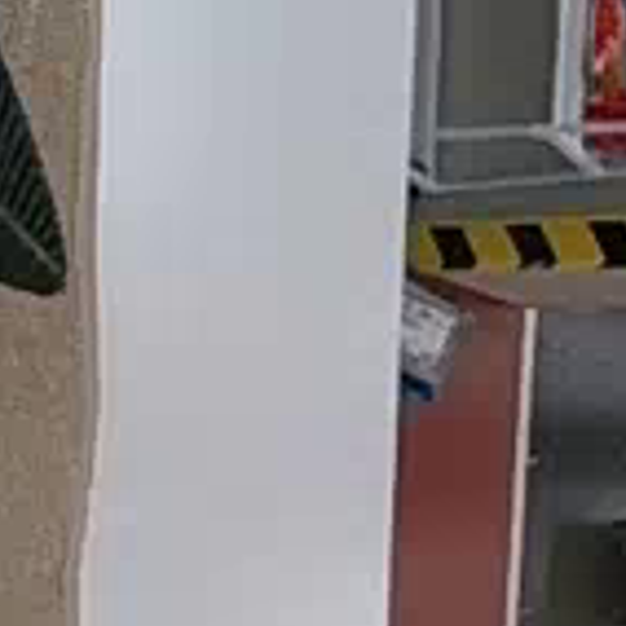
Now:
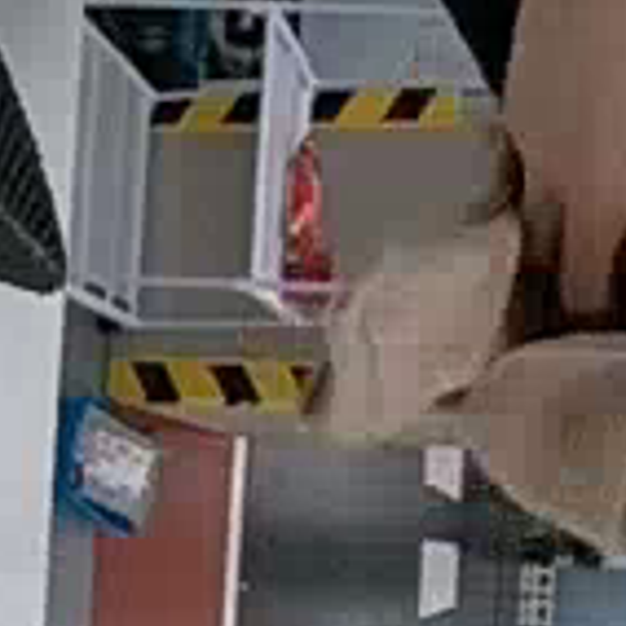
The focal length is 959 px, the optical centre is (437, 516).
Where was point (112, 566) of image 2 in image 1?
[413, 434]
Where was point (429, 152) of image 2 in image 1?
out of view
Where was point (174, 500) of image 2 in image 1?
[468, 371]
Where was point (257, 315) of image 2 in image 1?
[558, 168]
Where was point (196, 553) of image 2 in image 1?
[488, 426]
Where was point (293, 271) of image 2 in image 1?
[595, 111]
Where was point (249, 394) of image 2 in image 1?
[545, 255]
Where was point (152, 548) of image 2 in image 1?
[447, 419]
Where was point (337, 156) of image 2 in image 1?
out of view
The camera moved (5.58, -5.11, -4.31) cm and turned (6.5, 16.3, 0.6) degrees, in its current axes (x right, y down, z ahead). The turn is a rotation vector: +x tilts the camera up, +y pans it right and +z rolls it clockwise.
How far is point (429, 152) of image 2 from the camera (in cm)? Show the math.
Match in image 1: out of view, so can't triangulate
Estimated depth ≈ 210.9 cm
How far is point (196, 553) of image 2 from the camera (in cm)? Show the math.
Match in image 1: (488, 426)
Lens distortion: small
With the camera's turn undone = (488, 426) rotated by (-6.5, -16.3, -0.6) degrees = (211, 536)
Disparity in y = 536 - 553 = -17 px
Pixels from centre = 536 - 516 = 20 px
Depth = (focal length * move down - pixels from centre * move ahead) / disparity = (959 * (-5.11) - 20 * (-4.31)) / (-17) = (-4900.49 - (-86.2)) / (-17) = -4814.29 / (-17) = 283.2 cm
